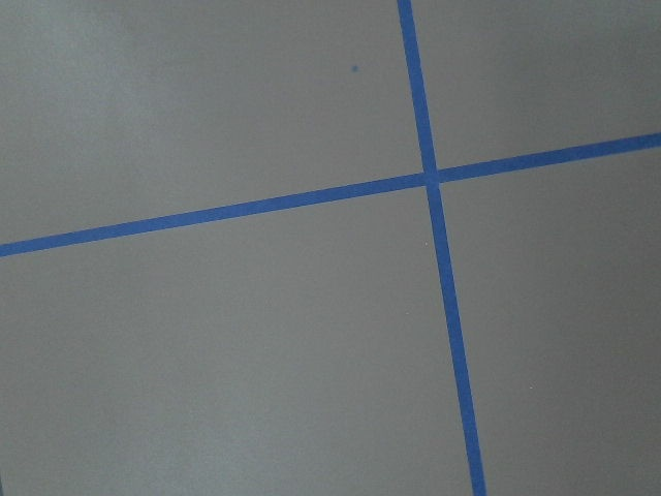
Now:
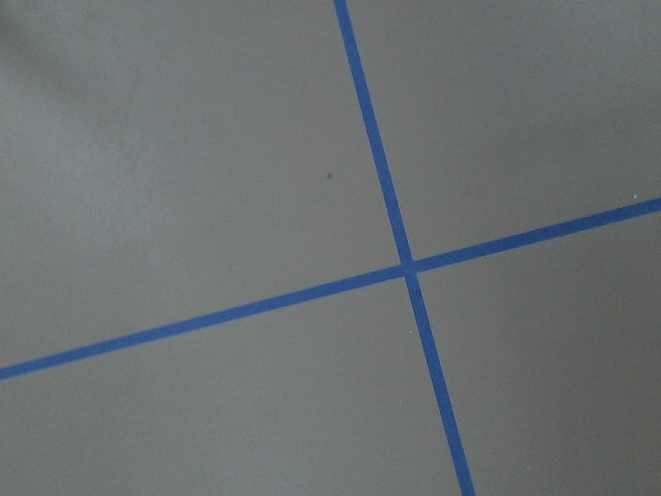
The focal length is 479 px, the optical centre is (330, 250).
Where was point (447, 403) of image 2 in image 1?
[456, 320]
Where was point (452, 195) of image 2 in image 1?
[487, 101]
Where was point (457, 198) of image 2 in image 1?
[492, 105]
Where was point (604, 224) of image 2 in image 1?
[646, 147]
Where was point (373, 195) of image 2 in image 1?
[401, 94]
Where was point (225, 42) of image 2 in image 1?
out of view
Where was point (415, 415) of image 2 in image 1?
[421, 330]
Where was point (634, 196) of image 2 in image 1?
out of view
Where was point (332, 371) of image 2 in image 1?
[339, 279]
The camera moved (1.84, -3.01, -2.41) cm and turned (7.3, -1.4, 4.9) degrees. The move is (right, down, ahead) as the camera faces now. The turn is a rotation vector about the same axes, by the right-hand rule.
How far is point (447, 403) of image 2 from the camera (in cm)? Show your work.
In image 1: (456, 320)
Lens distortion: small
Corrected for the turn = (456, 320) rotated by (-7.3, 1.4, -4.9) degrees = (480, 372)
Parallax in x = 480 - 447 = 33 px
Pixels from centre = 480 - 330 = 150 px
Depth = (focal length × move right - pixels from centre × move ahead) / parallax = (479 × 1.84 - 150 × (-2.41)) / 33 = (881.36 - (-361.5)) / 33 = 1242.86 / 33 = 37.7 cm
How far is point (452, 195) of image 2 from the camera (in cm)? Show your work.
In image 1: (487, 101)
Lens distortion: small
Corrected for the turn = (487, 101) rotated by (-7.3, 1.4, -4.9) degrees = (484, 152)
Parallax in y = 152 - 195 = -43 px
Pixels from centre = 152 - 250 = -98 px
Depth = (focal length × move down - pixels from centre × move ahead) / parallax = (479 × (-3.01) - (-98) × (-2.41)) / (-43) = (-1441.79 - 236.18) / (-43) = -1677.97 / (-43) = 39.0 cm
